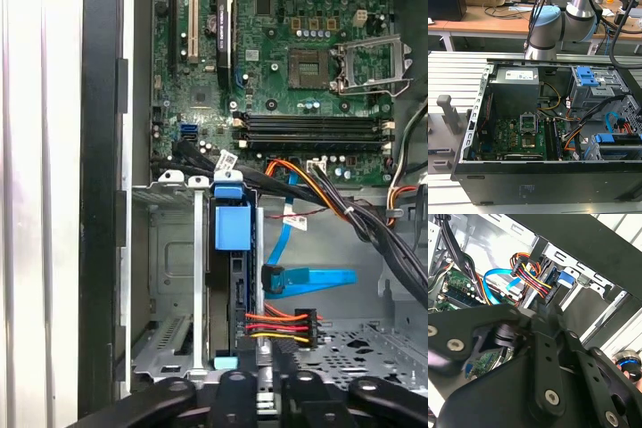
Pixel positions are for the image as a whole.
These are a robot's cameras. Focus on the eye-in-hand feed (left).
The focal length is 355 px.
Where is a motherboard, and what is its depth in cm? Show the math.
Pixel: (299, 80)
Edges: (153, 92), (388, 92)
Apparent size = 388 - 153 = 235 px
Actual size: about 23.7 cm
Depth = focal length * actual size / apparent size = 355 * 23.7 / 235 = 35.8 cm
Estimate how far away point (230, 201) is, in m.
0.214
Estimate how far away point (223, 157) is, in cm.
28.0
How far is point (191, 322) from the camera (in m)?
0.330
